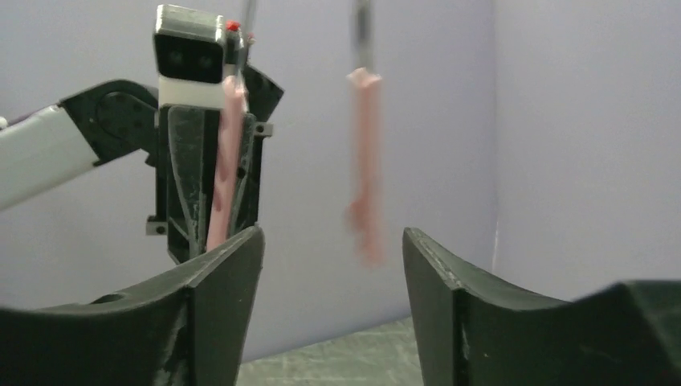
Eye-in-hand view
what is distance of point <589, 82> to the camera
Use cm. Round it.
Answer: Approx. 56 cm.
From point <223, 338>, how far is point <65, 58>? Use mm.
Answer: Approx. 650 mm.
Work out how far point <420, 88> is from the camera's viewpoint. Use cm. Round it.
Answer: Approx. 71 cm.
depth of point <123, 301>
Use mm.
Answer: Approx. 72 mm.
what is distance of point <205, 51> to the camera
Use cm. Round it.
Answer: Approx. 22 cm.
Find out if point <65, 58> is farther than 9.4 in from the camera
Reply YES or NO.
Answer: YES.
